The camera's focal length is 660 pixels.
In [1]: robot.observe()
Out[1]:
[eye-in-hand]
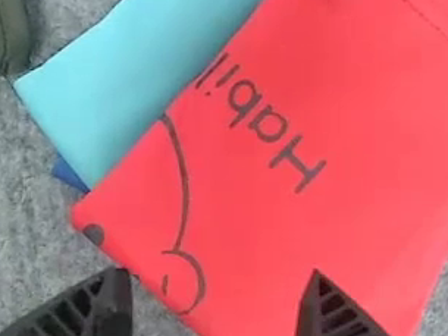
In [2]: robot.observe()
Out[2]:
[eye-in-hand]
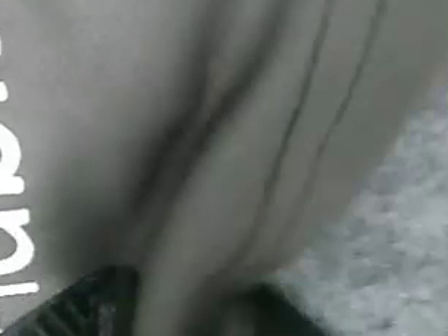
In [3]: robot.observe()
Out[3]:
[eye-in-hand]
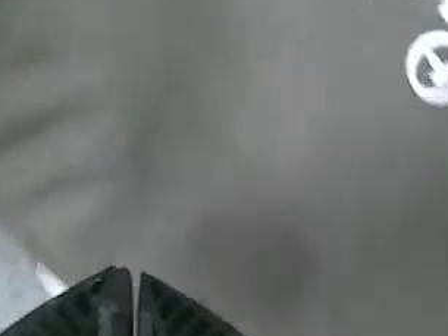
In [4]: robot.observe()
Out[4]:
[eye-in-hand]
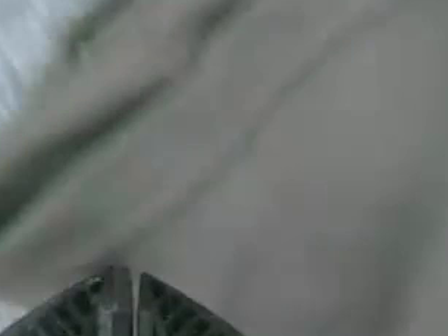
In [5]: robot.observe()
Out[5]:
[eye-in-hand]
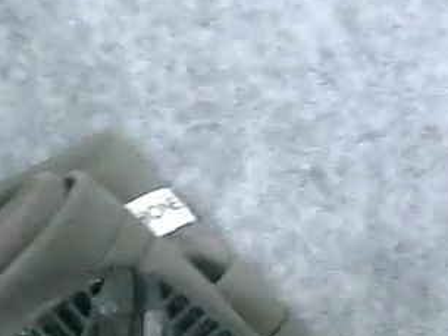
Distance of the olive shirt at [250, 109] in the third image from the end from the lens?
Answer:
It's roughly 15.7 cm from the lens.
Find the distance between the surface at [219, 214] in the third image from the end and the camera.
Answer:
It's about 16.6 cm away.
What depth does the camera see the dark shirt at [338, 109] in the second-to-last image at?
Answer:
14.8 cm.
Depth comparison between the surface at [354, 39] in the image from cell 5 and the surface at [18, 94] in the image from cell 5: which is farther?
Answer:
The surface at [354, 39] in the image from cell 5, it's more distant.
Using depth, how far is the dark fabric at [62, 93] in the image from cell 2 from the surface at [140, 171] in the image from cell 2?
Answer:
The distance is about 1.8 cm.
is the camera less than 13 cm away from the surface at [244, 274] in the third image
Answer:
No.
